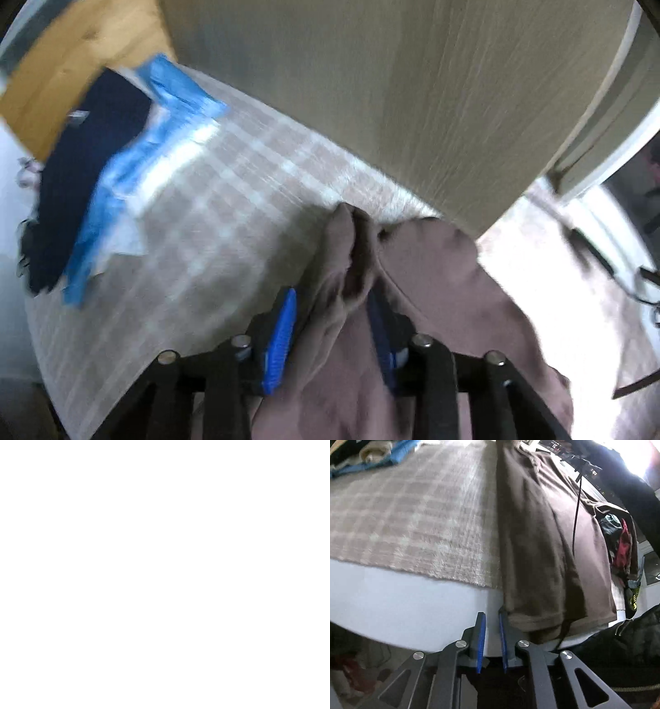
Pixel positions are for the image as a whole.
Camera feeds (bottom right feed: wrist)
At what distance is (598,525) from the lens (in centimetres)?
31.4

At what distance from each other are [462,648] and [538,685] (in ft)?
0.158

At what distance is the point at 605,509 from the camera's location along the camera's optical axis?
31.7 centimetres

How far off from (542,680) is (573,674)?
17mm

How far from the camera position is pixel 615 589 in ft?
1.019

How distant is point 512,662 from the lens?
6.5cm

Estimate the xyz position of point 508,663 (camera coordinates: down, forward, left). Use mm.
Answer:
(48, 65, -7)

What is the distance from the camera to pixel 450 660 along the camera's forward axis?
0.061 metres

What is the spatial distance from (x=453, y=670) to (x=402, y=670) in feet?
0.094

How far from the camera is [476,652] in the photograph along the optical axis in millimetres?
73

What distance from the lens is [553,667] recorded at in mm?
61

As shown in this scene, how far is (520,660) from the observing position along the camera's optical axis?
0.220ft

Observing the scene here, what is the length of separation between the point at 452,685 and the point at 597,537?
0.424 m

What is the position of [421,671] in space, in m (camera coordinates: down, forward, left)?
(0.049, 0.051, 0.038)

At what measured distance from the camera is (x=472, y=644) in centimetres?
7.9

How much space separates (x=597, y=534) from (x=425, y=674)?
0.442 m

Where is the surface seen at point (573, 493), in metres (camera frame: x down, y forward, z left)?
(-0.258, 0.337, -0.248)
